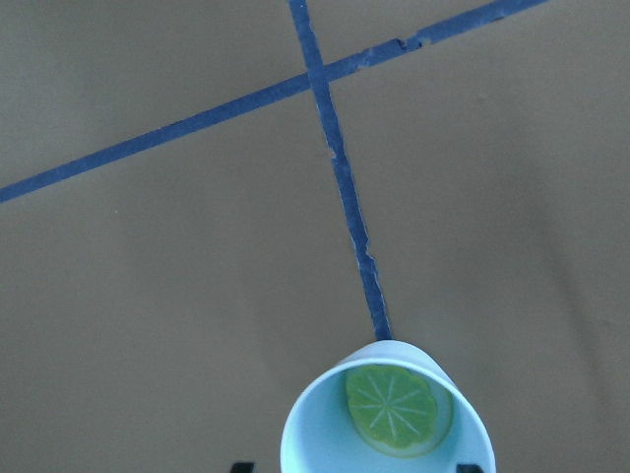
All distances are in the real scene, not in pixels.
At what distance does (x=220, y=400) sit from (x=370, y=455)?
0.095 metres

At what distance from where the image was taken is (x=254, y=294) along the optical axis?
267 mm

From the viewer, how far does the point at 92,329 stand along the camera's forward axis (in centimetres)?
29.8

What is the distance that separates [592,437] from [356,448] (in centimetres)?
11.4

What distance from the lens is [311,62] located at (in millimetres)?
258

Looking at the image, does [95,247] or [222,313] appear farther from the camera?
[95,247]

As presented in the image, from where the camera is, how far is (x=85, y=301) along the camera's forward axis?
0.300m

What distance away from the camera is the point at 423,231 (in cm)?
24.1

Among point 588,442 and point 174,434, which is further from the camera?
point 174,434

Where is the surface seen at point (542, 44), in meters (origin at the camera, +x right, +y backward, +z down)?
(0.113, -0.226, -0.094)

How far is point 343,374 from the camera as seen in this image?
0.792 ft

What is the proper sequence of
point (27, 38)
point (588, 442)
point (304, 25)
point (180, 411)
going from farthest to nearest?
1. point (27, 38)
2. point (180, 411)
3. point (304, 25)
4. point (588, 442)

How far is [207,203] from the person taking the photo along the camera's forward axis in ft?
0.903

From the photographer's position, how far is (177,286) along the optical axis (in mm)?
281

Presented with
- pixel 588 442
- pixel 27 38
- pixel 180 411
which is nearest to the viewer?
pixel 588 442

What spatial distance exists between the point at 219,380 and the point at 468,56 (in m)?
0.229

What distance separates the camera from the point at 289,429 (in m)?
0.177

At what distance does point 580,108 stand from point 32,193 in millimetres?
337

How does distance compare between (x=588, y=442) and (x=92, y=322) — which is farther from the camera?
(x=92, y=322)

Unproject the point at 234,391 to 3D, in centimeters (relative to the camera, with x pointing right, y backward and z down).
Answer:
(-4.8, -27.1, 9.3)

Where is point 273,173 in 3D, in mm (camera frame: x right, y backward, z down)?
(-25, -264, -35)

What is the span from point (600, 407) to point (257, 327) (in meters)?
0.181

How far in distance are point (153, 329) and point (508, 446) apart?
0.698 feet
